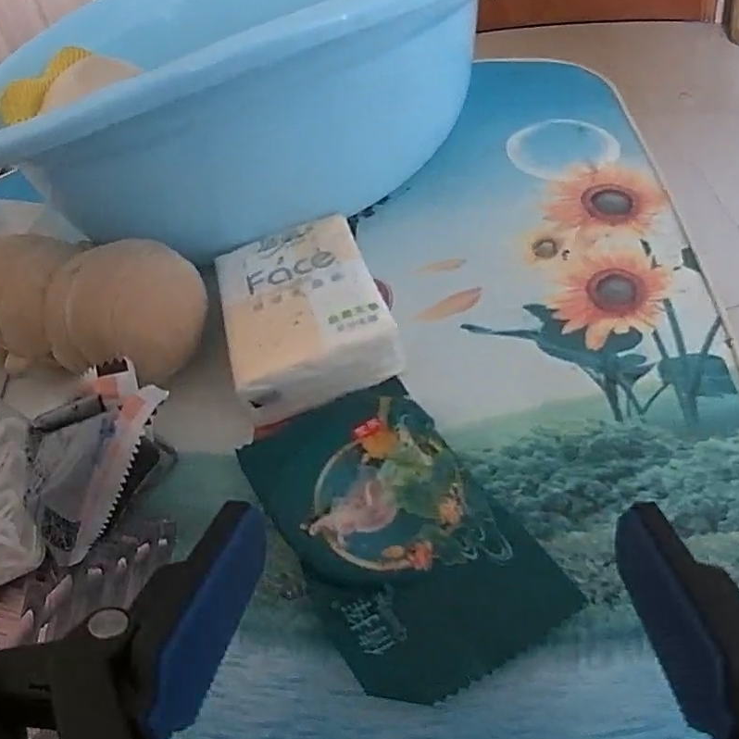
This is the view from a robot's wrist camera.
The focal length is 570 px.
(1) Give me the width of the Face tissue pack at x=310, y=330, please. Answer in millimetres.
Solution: 45 mm
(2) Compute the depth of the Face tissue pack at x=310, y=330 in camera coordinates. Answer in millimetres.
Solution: 148 mm
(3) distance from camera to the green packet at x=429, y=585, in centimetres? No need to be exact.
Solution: 12 cm
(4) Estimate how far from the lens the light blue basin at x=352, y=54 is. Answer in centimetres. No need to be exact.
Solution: 14 cm
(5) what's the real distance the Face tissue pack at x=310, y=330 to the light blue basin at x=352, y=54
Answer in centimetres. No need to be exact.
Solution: 8 cm
